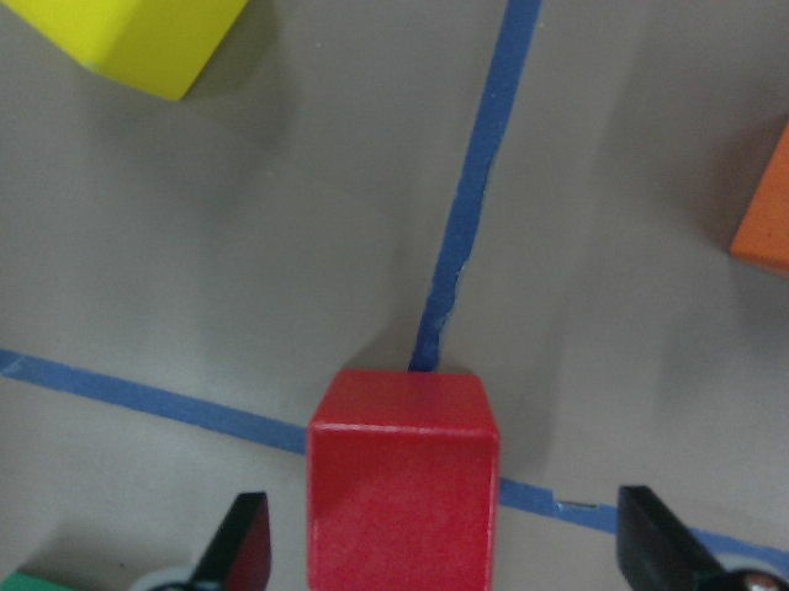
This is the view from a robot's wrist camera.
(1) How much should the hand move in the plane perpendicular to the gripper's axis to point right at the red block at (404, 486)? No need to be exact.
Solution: Left: 1 centimetre, up: 1 centimetre.
